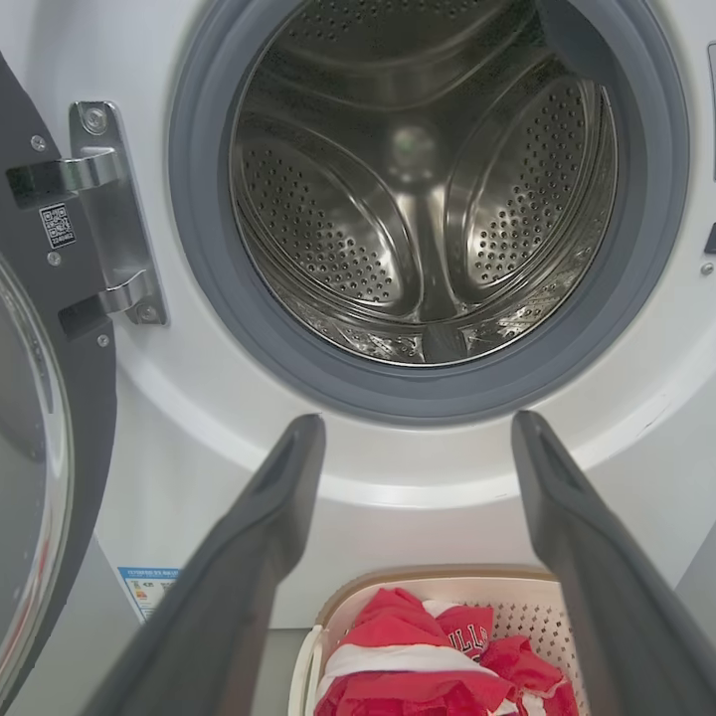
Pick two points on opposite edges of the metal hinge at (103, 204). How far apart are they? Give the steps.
Real span ≈ 14.5 cm
Edge pixels: (78, 102), (133, 323)
Span in the image = √((133 - 78)² + (323 - 102)²) = 228 px
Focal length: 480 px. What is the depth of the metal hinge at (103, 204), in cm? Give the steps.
Distance from the camera = focal length · real span / span in the image = 480 · 14.5 / 228 = 30.5 cm
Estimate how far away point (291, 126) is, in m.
0.625
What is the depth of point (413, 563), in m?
0.491
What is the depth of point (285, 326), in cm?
38.6
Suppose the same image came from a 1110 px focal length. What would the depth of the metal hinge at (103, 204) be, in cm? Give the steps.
Distance from the camera = focal length · real span / span in the image = 1110 · 14.5 / 228 = 70.6 cm
